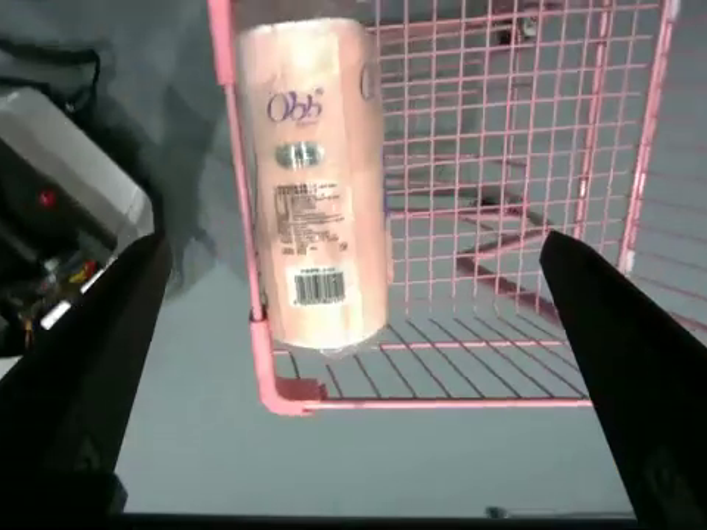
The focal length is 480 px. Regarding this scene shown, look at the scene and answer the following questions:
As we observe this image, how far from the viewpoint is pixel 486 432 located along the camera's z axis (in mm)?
1234

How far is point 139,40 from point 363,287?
68.9 centimetres

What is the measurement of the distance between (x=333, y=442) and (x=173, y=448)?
0.376 meters

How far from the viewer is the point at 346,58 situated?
25.9 cm

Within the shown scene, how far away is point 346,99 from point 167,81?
0.653 meters

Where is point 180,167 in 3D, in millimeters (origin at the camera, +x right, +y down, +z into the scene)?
(-313, -176, 853)

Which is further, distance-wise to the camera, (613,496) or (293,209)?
(613,496)

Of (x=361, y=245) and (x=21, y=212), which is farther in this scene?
(x=21, y=212)

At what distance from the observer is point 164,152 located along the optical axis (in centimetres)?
83.8

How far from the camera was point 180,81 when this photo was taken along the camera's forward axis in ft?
2.617

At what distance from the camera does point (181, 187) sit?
0.867 metres

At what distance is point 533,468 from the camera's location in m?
1.315

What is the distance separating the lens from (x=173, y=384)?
3.381ft

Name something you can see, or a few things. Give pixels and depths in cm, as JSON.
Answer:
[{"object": "pack", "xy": [304, 177], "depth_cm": 26.9}]

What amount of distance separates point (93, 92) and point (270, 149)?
0.602 m

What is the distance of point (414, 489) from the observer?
1278 millimetres

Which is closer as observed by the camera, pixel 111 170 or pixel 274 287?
pixel 274 287

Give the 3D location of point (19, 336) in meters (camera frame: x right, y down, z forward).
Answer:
(-0.624, 0.134, 0.861)
